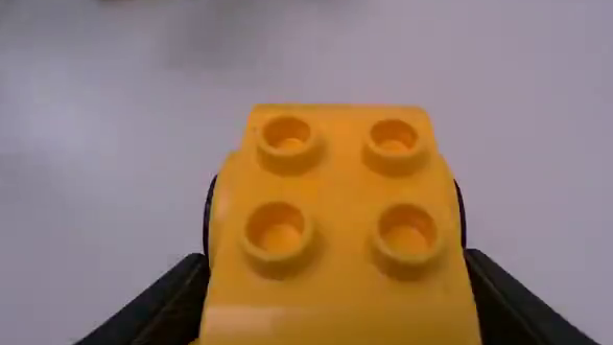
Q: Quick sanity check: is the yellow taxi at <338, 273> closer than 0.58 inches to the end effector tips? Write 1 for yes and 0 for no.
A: 0
